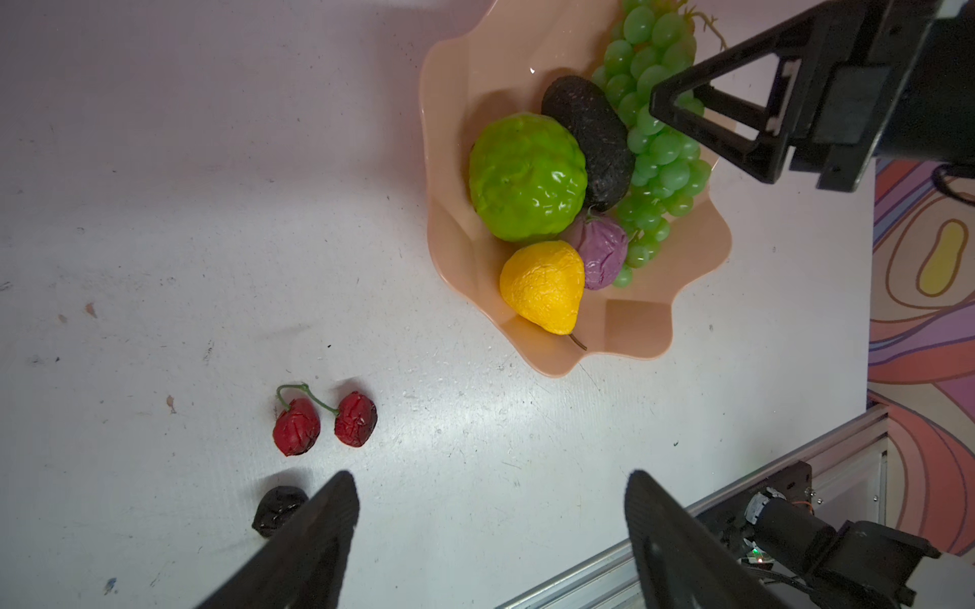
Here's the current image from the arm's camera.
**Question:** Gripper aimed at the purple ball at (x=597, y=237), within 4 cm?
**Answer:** No.

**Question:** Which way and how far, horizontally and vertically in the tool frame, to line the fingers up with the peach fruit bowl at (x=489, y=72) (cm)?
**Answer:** 0.4 cm to the right, then 11.2 cm up.

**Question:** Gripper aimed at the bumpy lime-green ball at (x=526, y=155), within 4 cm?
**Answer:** No.

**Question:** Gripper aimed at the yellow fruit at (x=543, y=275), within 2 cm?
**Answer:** No.

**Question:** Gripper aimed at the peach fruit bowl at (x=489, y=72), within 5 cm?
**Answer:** No.

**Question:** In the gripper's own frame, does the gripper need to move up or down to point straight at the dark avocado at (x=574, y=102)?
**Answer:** Up.

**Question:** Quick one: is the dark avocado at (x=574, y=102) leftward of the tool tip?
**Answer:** No.

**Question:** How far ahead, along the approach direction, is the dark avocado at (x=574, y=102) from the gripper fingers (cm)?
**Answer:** 20.0 cm.

